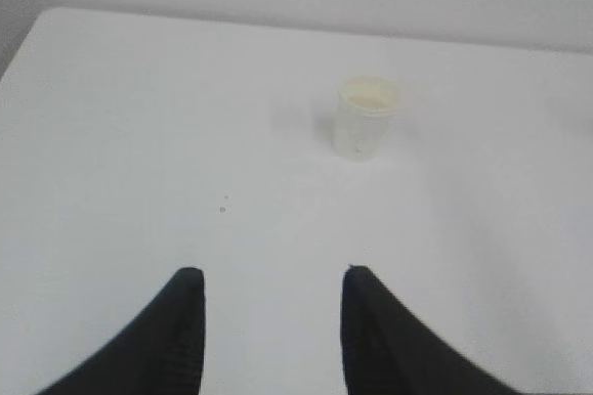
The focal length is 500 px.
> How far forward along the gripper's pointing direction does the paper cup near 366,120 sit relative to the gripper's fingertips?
0.35 m.
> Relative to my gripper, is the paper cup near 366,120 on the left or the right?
Right.
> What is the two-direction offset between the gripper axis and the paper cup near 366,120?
Right: 0.09 m and down: 0.05 m.
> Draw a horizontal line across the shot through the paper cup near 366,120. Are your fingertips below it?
Yes.
